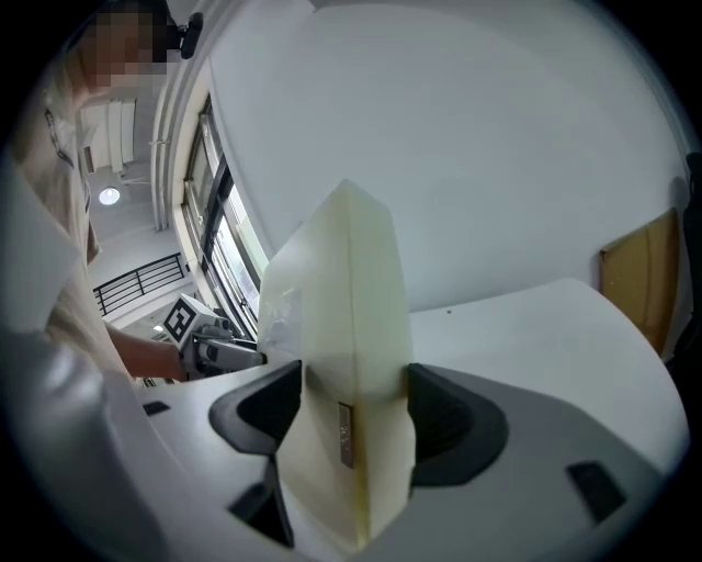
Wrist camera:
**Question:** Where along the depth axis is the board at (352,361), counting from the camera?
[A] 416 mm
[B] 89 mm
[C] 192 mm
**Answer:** [B]

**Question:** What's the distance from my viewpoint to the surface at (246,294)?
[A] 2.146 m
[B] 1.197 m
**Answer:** [A]

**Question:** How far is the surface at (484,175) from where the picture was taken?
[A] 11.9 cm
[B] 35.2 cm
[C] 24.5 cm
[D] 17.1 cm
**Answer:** [B]

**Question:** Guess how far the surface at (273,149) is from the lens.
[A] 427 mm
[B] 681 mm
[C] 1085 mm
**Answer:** [B]

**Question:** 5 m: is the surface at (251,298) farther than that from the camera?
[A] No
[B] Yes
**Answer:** [A]

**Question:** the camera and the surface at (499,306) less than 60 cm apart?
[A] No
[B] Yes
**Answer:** [B]

